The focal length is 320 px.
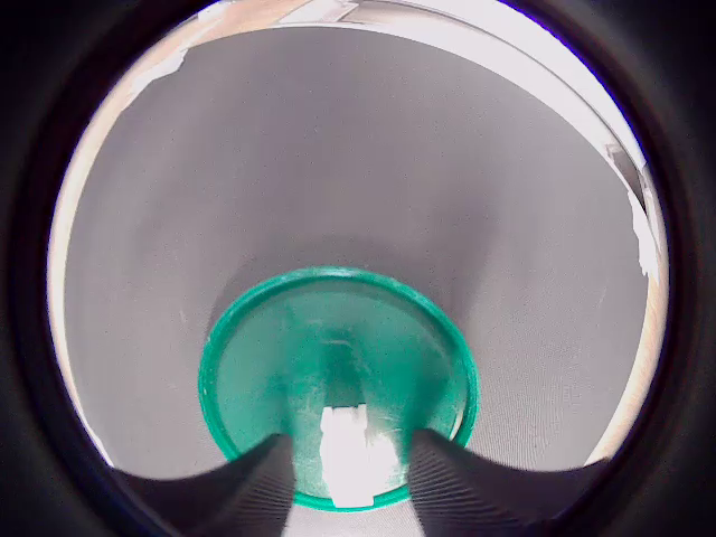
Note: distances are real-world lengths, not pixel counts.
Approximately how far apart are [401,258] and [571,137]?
4.14 inches

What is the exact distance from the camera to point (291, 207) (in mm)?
87

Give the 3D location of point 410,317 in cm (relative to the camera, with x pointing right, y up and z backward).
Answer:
(1.2, -1.0, -8.1)

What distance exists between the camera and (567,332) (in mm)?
86

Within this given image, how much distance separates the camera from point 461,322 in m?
0.09

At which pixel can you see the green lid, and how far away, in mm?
(337, 335), 82 mm

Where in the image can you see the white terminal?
(348, 452)

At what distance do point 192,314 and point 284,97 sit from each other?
0.08m

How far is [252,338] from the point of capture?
82 mm

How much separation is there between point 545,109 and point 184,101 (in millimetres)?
165

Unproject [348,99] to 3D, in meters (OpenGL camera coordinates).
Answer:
(-0.004, 0.060, -0.089)

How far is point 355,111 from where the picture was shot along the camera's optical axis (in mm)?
89

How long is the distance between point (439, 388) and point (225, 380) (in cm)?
6.2

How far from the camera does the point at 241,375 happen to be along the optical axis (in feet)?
0.27

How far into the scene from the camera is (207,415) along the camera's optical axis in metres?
0.08

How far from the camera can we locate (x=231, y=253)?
8.6 cm
